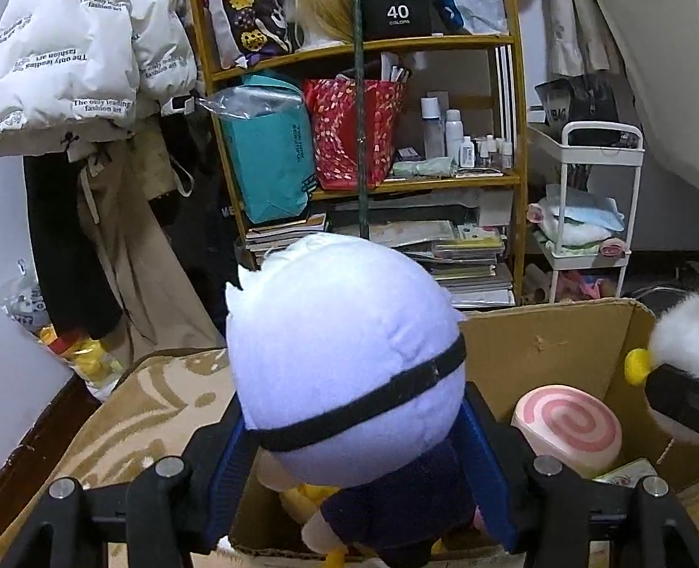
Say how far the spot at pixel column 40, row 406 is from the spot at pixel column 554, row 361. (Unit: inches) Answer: 48.1 in
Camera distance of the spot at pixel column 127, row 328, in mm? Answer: 882 mm
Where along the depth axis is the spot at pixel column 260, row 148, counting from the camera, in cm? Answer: 76.4 cm
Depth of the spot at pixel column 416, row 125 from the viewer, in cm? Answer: 90.7 cm
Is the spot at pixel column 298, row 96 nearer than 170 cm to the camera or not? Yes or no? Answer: Yes
